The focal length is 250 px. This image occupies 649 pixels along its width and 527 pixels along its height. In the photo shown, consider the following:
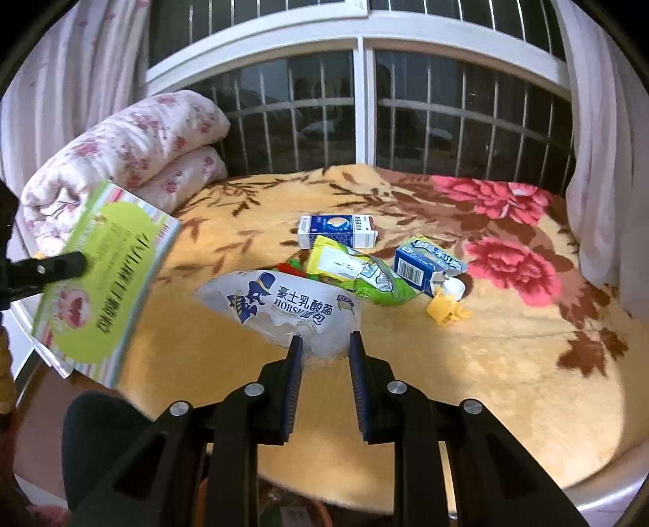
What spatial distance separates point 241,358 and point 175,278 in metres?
0.199

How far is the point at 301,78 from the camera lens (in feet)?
1.991

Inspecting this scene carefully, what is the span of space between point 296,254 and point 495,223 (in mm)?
427

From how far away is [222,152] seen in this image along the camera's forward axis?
2.793ft

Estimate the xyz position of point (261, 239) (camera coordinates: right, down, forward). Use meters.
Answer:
(-0.109, -0.070, 0.406)

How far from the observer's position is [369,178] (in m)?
0.601

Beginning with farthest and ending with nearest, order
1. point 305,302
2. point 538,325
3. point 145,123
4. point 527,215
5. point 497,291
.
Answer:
point 527,215
point 145,123
point 497,291
point 538,325
point 305,302

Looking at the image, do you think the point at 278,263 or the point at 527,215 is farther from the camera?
the point at 527,215

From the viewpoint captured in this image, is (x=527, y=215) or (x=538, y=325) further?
(x=527, y=215)

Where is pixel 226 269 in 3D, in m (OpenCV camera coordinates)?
(-0.155, -0.019, 0.363)

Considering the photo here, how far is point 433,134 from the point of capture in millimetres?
627

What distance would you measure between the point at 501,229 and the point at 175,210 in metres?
0.764

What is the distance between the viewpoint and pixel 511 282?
12.21 inches

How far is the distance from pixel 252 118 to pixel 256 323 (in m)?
0.879

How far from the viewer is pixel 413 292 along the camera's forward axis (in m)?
0.295

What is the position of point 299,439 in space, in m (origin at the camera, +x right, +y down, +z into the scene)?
(-0.020, 0.118, 0.159)

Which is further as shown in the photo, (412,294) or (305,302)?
(412,294)

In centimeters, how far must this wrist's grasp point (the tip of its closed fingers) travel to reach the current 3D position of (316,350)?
1.0

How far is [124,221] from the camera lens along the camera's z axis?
0.460ft

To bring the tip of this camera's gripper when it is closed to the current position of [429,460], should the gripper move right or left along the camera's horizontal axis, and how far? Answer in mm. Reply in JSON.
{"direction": "right", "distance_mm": 24}

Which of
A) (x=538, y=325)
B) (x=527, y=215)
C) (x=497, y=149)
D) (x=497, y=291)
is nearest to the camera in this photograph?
(x=538, y=325)

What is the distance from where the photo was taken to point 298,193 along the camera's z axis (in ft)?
1.826

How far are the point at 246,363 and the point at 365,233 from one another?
0.811ft

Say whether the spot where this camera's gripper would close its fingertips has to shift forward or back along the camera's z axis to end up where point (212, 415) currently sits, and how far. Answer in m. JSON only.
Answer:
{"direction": "back", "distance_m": 0.060}

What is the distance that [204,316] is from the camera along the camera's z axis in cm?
26.0

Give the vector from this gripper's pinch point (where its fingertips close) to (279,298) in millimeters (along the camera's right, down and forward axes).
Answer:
(-31, -26, 25)

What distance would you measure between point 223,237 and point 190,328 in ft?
0.724
